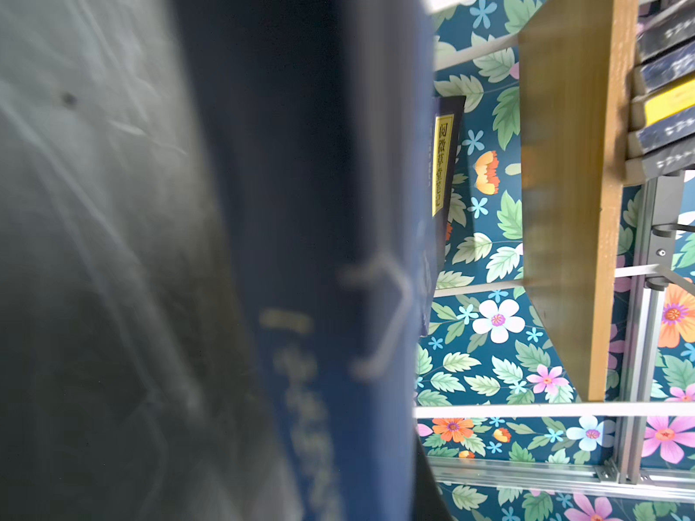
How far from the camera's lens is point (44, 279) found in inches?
3.31

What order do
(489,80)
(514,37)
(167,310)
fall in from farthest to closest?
1. (489,80)
2. (514,37)
3. (167,310)

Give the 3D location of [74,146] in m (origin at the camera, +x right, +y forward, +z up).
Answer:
(-0.078, 0.092, 0.031)

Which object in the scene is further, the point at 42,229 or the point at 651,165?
the point at 651,165

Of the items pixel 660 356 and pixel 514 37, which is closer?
pixel 514 37

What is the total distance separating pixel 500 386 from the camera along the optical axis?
56.7 cm

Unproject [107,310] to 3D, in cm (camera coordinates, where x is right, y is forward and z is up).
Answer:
(-7.2, 9.7, -1.4)

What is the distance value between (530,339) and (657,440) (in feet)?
1.029

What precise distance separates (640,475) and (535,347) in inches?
12.69

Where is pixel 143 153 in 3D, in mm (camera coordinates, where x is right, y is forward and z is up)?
(-72, 111, 36)

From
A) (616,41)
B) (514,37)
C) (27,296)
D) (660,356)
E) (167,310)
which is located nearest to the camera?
(27,296)

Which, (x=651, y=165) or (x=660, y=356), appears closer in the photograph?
(x=651, y=165)

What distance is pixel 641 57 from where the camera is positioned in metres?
0.136

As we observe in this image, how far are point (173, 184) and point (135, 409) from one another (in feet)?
0.246

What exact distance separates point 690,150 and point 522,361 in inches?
19.28

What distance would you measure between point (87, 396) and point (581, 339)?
0.291m

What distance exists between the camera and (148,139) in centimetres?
11.2

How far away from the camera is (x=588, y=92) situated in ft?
0.548

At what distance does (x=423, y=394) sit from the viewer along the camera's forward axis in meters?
0.621

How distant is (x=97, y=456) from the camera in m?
0.092

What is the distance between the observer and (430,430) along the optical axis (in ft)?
2.143

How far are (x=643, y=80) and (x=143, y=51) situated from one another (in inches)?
9.06

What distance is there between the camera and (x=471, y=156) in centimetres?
43.1
